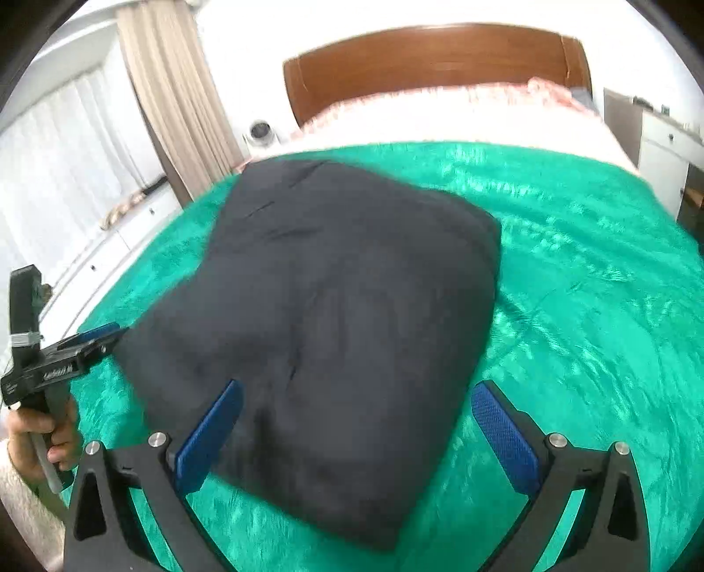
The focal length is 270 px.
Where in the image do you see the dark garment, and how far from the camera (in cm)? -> x=334, y=317, 17.8 centimeters
